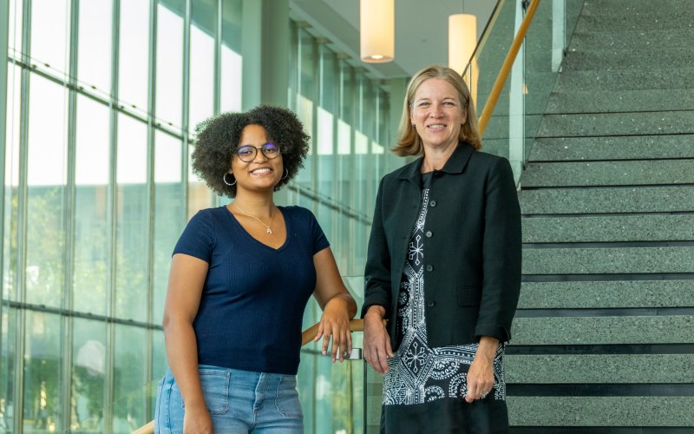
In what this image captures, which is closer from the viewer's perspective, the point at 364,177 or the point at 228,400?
the point at 228,400

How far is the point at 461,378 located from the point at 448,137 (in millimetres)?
737

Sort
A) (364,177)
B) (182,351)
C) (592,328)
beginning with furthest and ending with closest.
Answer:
(364,177), (592,328), (182,351)

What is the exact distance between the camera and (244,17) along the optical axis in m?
14.5

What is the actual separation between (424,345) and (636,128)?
4392mm

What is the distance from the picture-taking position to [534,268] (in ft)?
19.5

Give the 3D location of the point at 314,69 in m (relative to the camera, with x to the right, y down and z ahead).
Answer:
(-0.55, -2.50, 18.08)

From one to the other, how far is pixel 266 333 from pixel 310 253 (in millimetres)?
324

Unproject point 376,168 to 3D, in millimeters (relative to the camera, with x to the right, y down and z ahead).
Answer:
(616, -990, 21953)

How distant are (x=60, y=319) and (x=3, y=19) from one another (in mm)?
2761

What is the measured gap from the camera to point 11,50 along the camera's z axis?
9.01 m

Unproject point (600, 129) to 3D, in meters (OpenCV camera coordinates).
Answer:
(1.70, -0.58, 7.14)

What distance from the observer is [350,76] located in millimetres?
20188

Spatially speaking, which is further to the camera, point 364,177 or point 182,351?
point 364,177

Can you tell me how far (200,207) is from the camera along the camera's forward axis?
1256 centimetres

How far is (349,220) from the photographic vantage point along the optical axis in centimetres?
2038

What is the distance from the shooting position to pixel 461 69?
1098 centimetres

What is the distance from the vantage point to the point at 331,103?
19.2m

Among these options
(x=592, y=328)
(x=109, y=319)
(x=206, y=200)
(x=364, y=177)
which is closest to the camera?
(x=592, y=328)

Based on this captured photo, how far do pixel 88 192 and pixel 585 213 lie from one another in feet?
18.0

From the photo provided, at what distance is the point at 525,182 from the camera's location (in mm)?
6770

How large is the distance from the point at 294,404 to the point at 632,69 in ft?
18.2

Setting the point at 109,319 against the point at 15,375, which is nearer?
the point at 15,375
